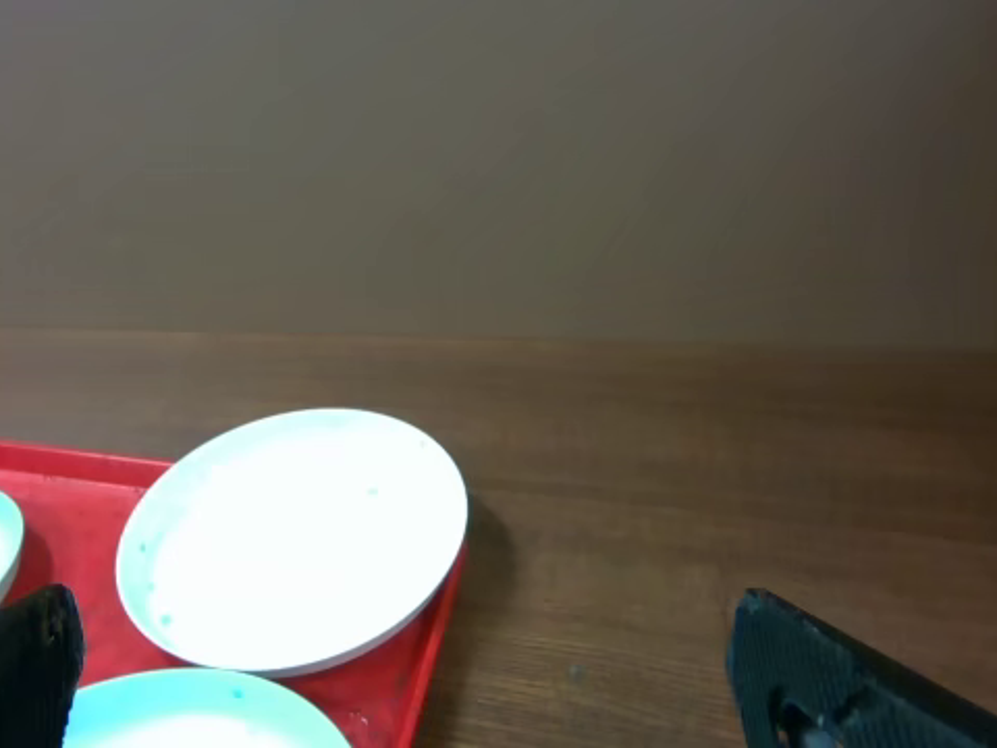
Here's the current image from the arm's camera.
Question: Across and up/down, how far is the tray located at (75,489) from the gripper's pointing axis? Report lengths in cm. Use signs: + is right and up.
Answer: (-22.1, -18.5)

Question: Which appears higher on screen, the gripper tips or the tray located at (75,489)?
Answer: the tray located at (75,489)

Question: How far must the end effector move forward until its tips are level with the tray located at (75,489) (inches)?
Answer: 11.8

